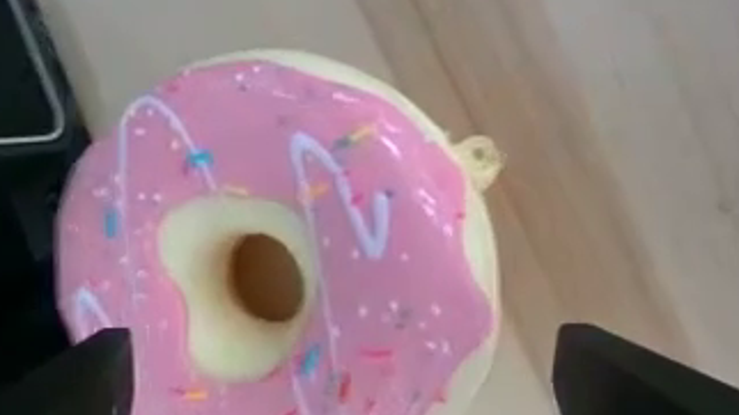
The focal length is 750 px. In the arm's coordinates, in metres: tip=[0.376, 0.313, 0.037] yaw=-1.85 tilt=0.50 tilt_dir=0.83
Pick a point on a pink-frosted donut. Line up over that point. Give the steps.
Pink-frosted donut: pixel (278, 269)
Spot straight below the gripper: (383, 353)
Error right in the image ≈ -0.024 m
Error up in the image ≈ 0.009 m
Image right, in the arm's axes = (cos(yaw), sin(yaw)) = (cos(-1.85), sin(-1.85)) = (-0.276, -0.961)
Image up, in the arm's axes = (-sin(yaw), cos(yaw)) = (0.961, -0.276)
Move = error right × image right + error up × image up = -0.024 × (-0.276, -0.961) + 0.009 × (0.961, -0.276) = (0.015, 0.021) m
Goal = tip + move = (0.376, 0.313) + (0.015, 0.021) = (0.391, 0.334) m
Length of the move = √(0.015² + 0.021²) = 0.026 m
Lined up to begin with (within 0.02 m)? 0.026 ≥ 0.02, so no
